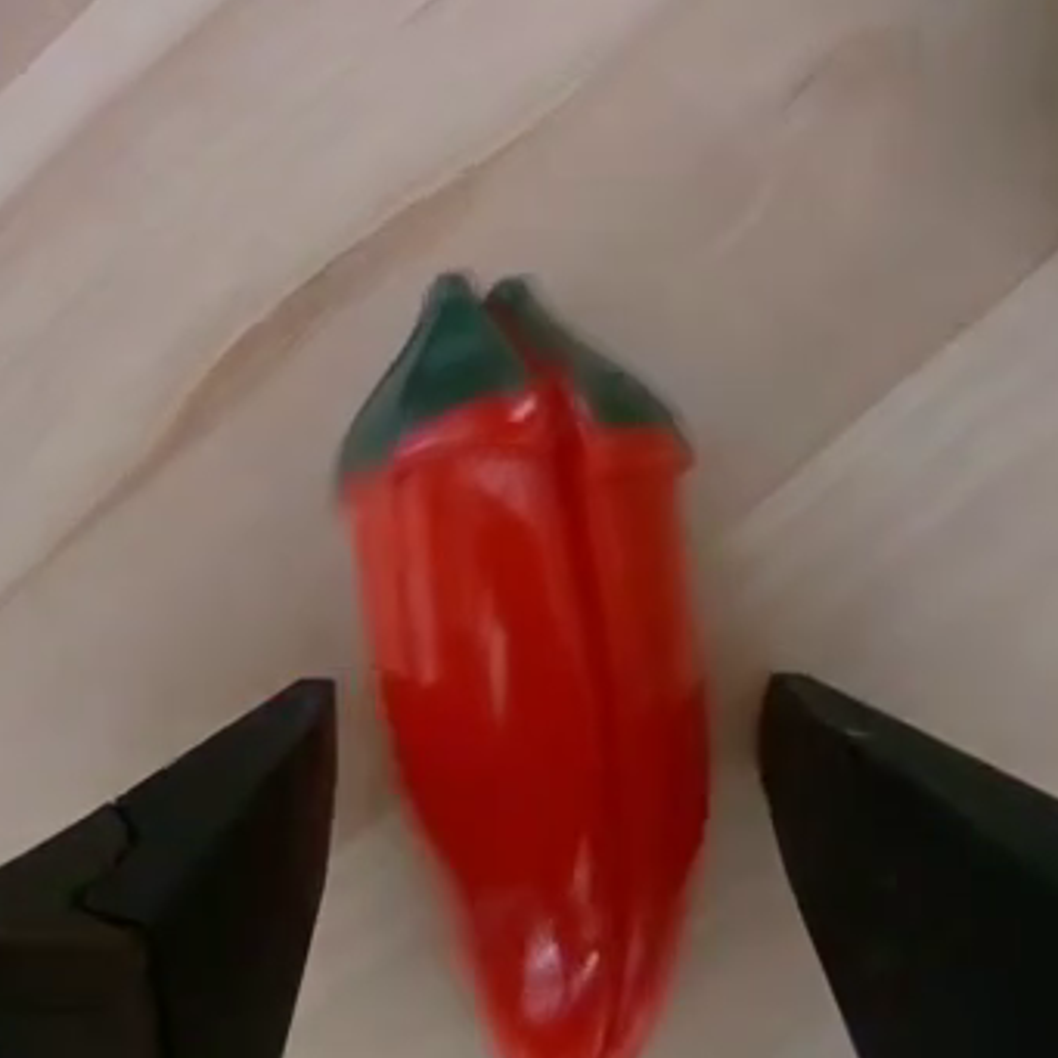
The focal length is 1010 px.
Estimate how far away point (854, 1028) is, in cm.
7.8
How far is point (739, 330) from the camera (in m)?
0.107
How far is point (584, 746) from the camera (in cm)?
8.3
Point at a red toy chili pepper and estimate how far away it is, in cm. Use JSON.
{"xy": [519, 457], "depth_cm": 8.2}
